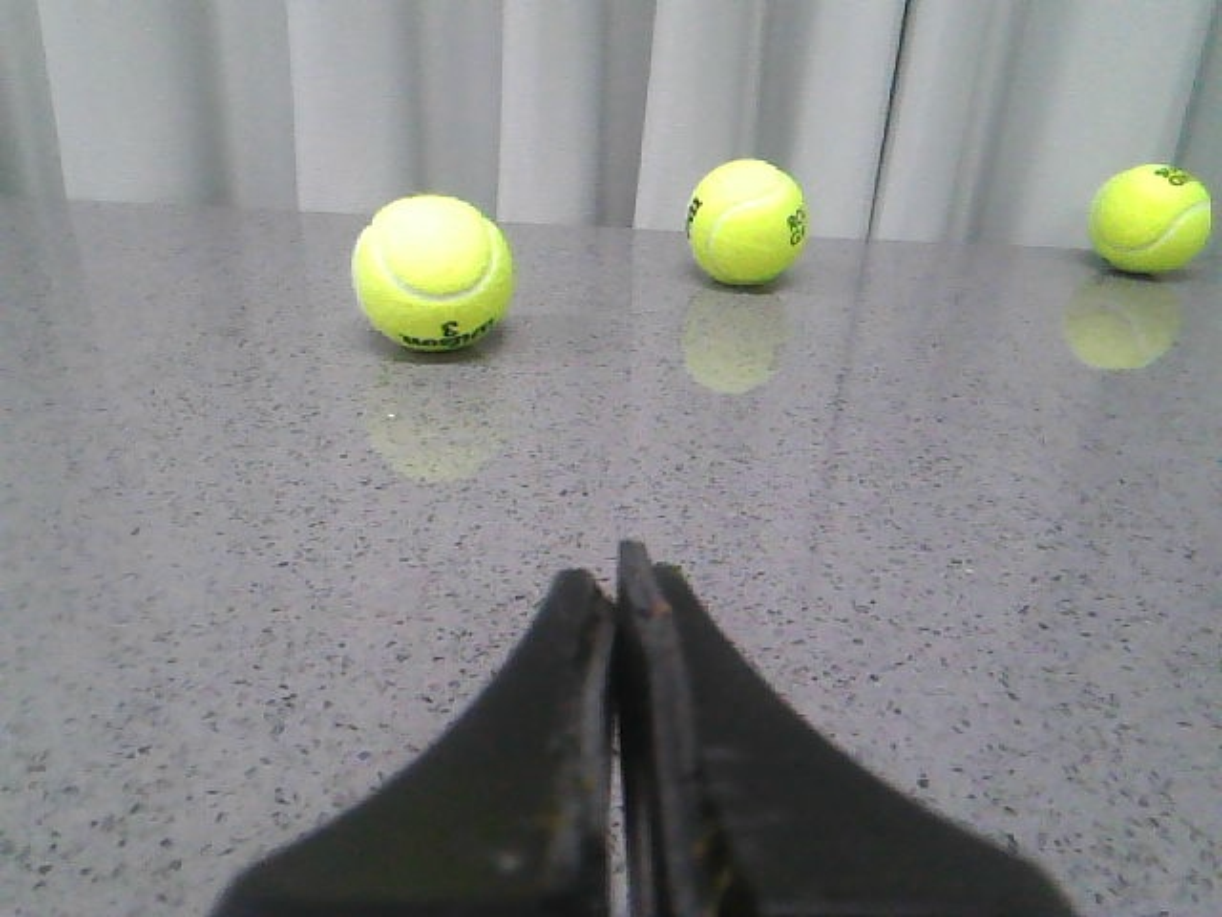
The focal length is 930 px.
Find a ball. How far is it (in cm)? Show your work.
Location: (430, 258)
Opposite edges: (352, 273), (512, 273)
Size in pixels = 512 - 352 = 160 px
Physical size ≈ 6.6 cm
Depth = focal length · physical size / size in pixels = 930 · 6.6 / 160 = 38.4 cm
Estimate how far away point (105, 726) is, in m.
0.205
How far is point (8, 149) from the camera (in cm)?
62.7
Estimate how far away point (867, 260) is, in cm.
59.1
